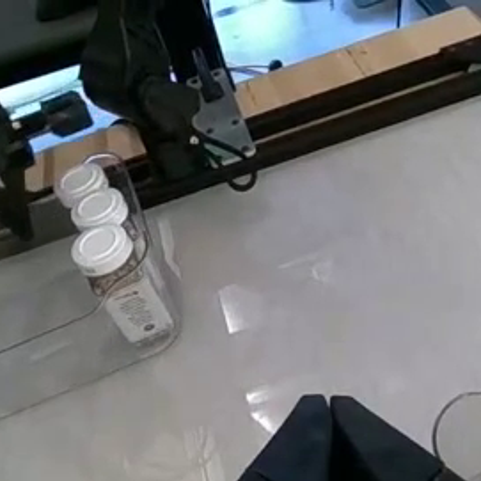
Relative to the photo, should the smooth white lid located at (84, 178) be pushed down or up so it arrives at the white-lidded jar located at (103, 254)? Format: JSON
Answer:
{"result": "down"}
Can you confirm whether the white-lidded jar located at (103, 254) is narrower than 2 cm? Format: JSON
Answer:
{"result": false}
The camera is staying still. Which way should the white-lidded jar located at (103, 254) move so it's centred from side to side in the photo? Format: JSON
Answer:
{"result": "right"}
